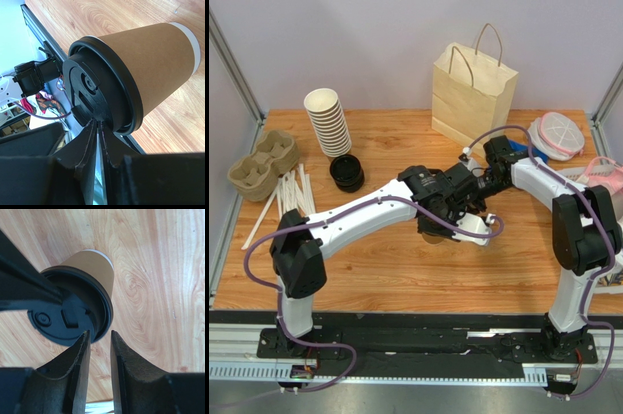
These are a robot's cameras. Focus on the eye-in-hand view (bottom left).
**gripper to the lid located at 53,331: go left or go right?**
Left.

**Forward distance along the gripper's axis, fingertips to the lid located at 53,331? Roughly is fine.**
2 cm from the fingertips.

